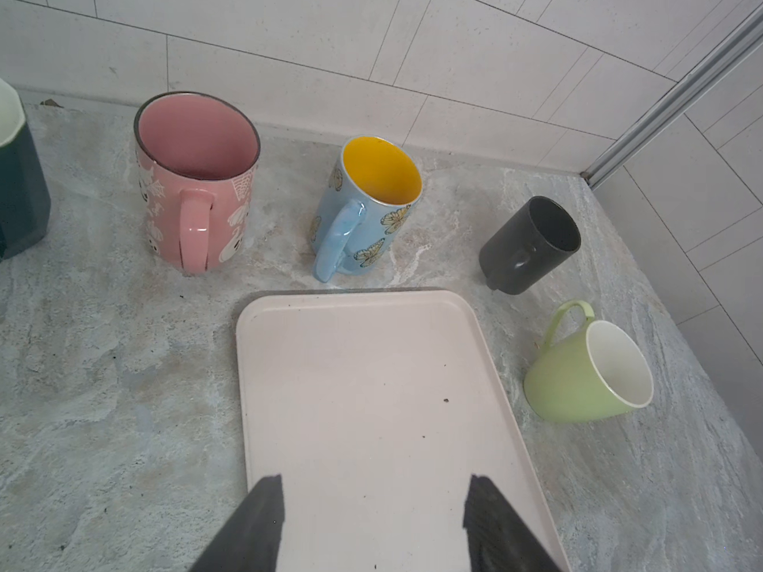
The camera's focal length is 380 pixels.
If this photo were flipped vertically, would the black cup seen at 536,241 appear on the right or left side of the gripper? Return JSON.

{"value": "right"}

To put the light green mug seen at 590,380 dead centre, is aiming the camera a bit more to the right the correct fix? Return JSON.

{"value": "yes"}

Once the picture is rotated 180 degrees, which would have the smaller top-origin y pixel value, the black cup seen at 536,241 or the light green mug seen at 590,380? Return JSON.

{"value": "the light green mug"}

Scanning the gripper right-to-left across the camera view, does it line up with the light green mug seen at 590,380 after or before crossing where it is now? Return JSON.

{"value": "before"}

If this image were spun half a turn, would the gripper appear right of the black cup seen at 536,241? Return JSON.

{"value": "yes"}

